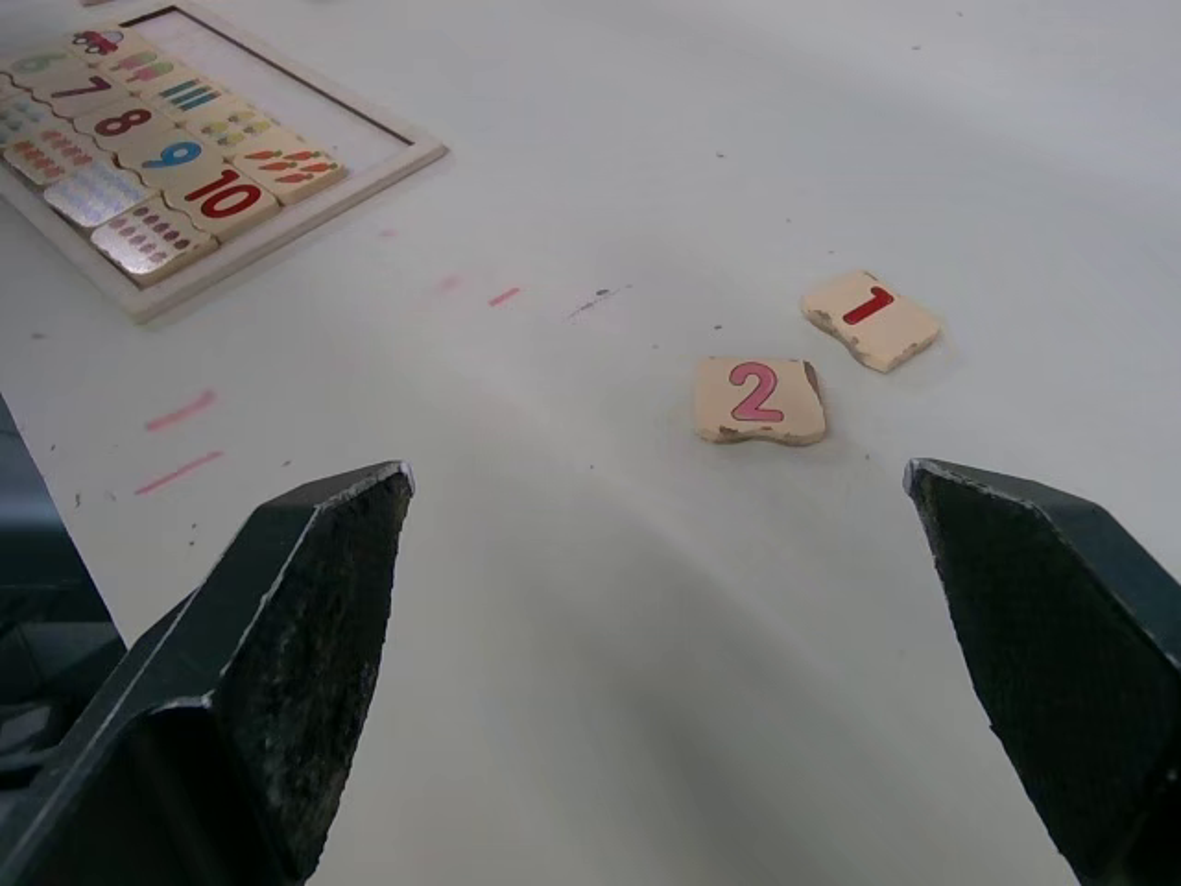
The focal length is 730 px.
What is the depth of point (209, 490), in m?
0.189
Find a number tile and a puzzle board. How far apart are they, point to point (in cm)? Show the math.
Number tile: at (879, 323), depth ≈ 22.1 cm
Puzzle board: at (174, 148), depth ≈ 27.7 cm
Gap across the image ≈ 26.0 cm
Depth gap = 27.7 - 22.1 = 5.6 cm
Distance = √(gap across the image² + depth gap²) = √(26.0² + 5.6²) = 26.6 cm
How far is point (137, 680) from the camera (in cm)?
5.7
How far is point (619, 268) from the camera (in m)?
0.241
